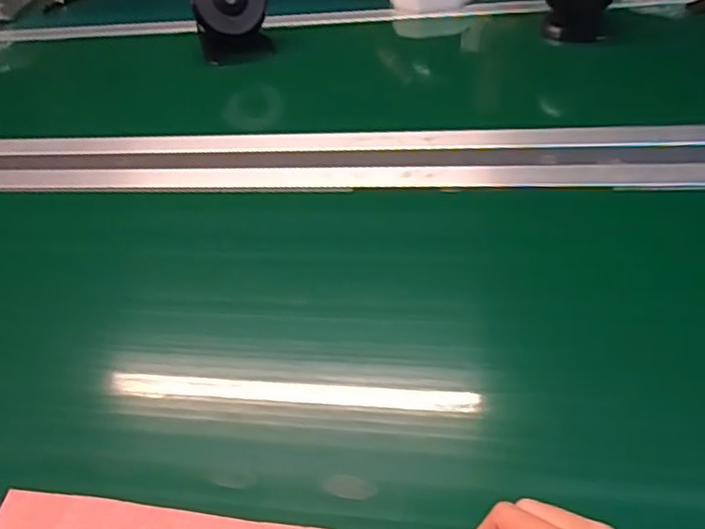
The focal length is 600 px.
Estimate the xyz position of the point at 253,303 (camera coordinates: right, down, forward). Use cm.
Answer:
(-11.8, 4.8, 71.5)

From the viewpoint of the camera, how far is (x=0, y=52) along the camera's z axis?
1.265 meters

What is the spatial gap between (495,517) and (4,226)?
863 millimetres

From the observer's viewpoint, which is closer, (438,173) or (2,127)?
(438,173)

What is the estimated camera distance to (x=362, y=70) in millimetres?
1187

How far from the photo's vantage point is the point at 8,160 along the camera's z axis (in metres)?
0.789

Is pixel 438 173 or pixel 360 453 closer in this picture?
pixel 360 453

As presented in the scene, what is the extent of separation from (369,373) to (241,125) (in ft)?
2.392

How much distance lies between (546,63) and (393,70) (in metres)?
0.312

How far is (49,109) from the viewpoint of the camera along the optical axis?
4.470 ft

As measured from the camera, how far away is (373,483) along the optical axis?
375 mm

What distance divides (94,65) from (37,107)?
0.591 ft

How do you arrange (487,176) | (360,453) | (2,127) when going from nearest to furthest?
(360,453), (487,176), (2,127)

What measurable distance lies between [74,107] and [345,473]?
1.259 metres

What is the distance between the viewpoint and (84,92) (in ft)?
4.385

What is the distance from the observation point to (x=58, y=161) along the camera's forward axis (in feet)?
2.585

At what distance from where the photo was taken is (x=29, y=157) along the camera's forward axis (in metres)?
0.789

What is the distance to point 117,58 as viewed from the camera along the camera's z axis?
1.278 metres

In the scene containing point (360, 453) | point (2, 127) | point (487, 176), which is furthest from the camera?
point (2, 127)

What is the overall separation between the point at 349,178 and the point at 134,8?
104.6cm

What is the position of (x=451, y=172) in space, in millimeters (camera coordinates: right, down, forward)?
(104, -95, 653)

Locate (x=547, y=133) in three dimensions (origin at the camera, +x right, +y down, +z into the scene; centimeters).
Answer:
(22.8, -15.1, 73.1)
